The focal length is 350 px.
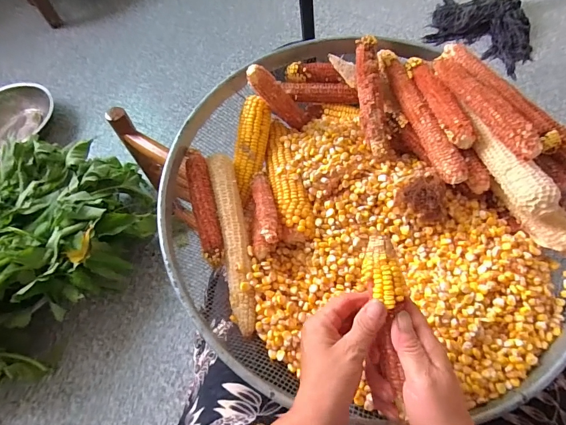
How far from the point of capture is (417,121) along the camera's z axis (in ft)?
1.494

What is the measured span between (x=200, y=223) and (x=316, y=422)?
25.0 cm

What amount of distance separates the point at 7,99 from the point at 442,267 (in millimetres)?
1251

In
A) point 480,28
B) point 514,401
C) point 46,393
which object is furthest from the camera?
point 480,28

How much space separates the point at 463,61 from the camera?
1.481 feet

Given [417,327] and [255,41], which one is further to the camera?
[255,41]

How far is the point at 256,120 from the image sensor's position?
1.571 feet

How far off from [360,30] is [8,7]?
52.67 inches

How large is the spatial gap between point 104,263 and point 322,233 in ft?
1.812

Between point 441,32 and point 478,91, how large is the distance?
0.904m

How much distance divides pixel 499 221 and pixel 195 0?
1320 mm

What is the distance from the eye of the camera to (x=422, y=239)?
43.8 centimetres

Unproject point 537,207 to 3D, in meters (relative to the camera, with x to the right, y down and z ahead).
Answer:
(0.274, -0.006, 0.373)

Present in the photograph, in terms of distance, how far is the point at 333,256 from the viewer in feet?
1.390

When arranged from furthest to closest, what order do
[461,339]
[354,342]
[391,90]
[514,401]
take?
[391,90]
[461,339]
[514,401]
[354,342]

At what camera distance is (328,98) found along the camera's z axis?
20.51 inches

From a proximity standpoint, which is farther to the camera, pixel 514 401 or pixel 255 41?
pixel 255 41

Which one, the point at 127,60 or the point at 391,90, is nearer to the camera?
the point at 391,90

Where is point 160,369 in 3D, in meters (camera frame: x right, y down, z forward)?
(-0.262, 0.336, 0.743)

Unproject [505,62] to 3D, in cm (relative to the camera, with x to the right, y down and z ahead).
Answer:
(68.7, -46.2, 107.0)

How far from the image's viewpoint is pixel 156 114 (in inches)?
41.78

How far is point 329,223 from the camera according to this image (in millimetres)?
446

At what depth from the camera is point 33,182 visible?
0.791 metres
